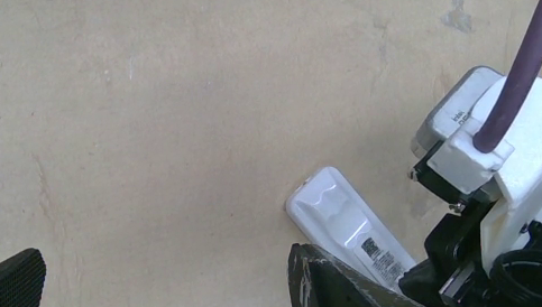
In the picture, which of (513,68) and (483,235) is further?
(483,235)

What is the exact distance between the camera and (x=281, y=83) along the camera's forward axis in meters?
0.375

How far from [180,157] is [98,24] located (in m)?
0.111

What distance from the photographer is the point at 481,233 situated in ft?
0.688

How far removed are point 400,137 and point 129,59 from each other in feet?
0.725

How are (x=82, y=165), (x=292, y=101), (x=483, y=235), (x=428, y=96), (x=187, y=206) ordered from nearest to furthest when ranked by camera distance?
(x=483, y=235) < (x=82, y=165) < (x=187, y=206) < (x=292, y=101) < (x=428, y=96)

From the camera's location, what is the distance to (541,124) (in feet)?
0.642

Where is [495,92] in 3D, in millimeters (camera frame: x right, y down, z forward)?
(84, -23, 199)

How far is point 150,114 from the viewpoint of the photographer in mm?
334

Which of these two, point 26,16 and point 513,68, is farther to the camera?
point 26,16

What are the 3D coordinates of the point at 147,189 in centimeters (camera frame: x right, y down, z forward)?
(-8.6, 2.5, 32.5)

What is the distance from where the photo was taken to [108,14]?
13.14 inches

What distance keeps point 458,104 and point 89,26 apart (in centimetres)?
24.8

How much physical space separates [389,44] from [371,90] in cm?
4.4

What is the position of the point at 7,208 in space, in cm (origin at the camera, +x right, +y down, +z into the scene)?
(-17.1, 3.6, 29.0)

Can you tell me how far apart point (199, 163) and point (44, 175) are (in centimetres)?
10.6

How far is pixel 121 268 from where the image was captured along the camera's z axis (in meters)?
0.311

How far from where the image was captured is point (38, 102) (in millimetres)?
307

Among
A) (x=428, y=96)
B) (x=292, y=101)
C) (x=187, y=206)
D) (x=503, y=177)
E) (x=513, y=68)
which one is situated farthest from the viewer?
(x=428, y=96)

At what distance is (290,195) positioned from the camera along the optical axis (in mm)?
363

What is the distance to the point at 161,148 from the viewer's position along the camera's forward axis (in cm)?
33.3

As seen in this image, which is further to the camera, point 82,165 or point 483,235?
point 82,165

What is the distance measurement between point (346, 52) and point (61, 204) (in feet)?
0.811
